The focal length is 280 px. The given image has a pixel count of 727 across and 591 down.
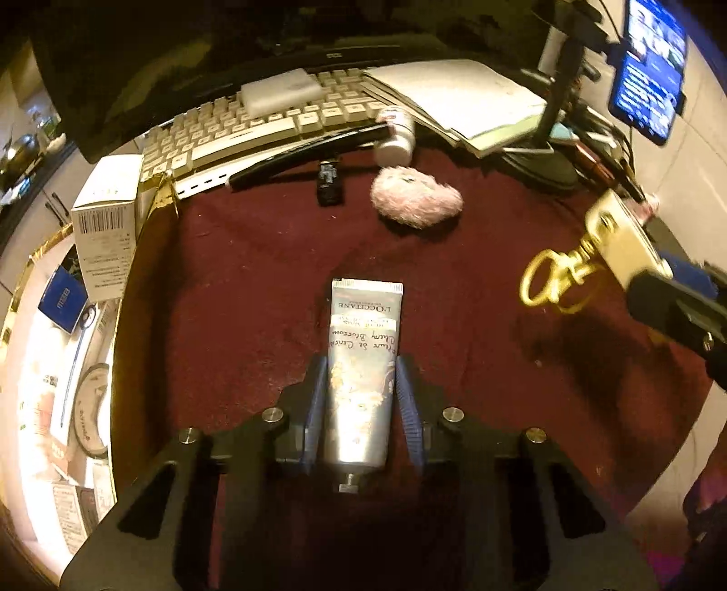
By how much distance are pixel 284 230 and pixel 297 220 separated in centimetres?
1.2

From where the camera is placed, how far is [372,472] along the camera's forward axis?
4.02 inches

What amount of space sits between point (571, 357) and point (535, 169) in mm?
166

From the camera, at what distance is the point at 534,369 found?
12.3cm

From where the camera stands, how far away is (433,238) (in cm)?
17.1

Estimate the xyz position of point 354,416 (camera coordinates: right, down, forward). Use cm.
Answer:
(-0.3, 4.7, 10.4)

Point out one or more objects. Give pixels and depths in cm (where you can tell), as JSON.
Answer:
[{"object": "pink fluffy ball", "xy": [416, 202], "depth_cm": 15.3}, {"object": "white pill bottle", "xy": [398, 136], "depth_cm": 19.5}, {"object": "black pen", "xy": [309, 152], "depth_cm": 19.3}, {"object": "white box", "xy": [107, 217]}, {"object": "small black block", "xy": [330, 183], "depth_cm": 18.1}, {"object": "keyboard", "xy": [255, 122], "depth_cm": 22.4}]

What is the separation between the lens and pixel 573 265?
0.264 ft

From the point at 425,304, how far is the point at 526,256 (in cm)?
8.4

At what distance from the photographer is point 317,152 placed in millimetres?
194

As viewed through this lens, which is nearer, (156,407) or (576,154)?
(156,407)

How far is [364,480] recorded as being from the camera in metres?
0.099

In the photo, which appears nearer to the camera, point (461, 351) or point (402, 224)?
point (461, 351)

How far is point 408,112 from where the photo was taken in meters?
0.210

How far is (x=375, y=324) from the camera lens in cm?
12.8

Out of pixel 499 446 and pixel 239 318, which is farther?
pixel 239 318

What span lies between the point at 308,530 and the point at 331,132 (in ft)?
0.988

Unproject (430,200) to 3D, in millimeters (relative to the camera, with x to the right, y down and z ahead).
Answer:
(41, -57, 154)
